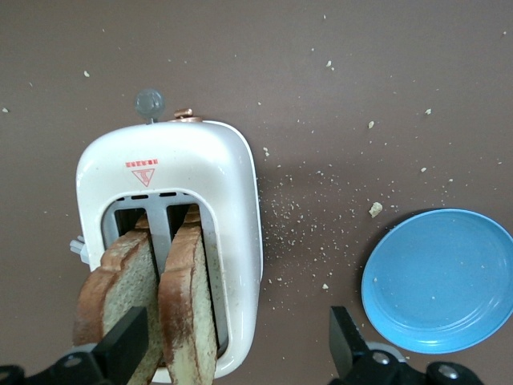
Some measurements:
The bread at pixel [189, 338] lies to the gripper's left.
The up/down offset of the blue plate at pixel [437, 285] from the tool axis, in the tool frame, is 7.6 centimeters down.
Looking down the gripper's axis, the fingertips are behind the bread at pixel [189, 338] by 0.8 centimeters.
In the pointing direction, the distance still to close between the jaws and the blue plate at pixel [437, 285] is 23.5 centimeters.
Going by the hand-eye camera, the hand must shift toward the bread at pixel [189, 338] down.
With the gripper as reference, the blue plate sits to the right.
